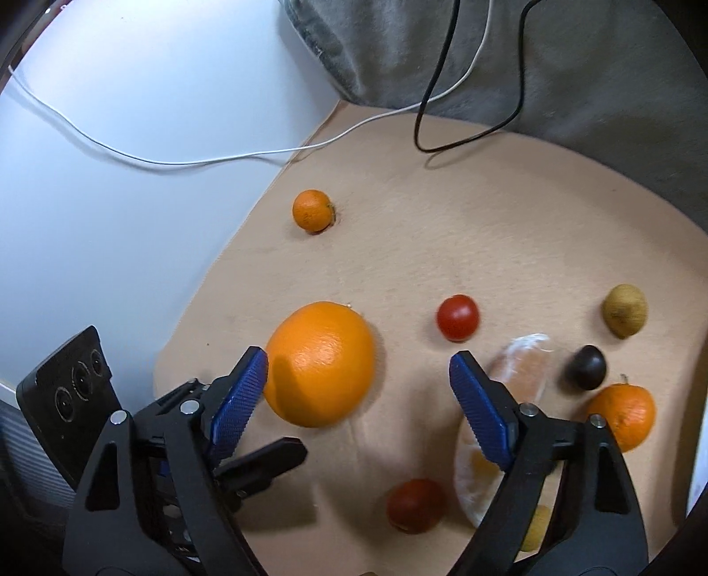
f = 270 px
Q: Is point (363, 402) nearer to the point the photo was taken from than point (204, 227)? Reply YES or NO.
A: YES
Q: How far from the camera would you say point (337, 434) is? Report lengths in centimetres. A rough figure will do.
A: 15 cm
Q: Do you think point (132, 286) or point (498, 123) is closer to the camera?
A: point (498, 123)
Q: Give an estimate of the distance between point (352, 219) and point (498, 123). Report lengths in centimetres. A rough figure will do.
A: 16 cm
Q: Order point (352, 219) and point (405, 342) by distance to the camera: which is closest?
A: point (405, 342)
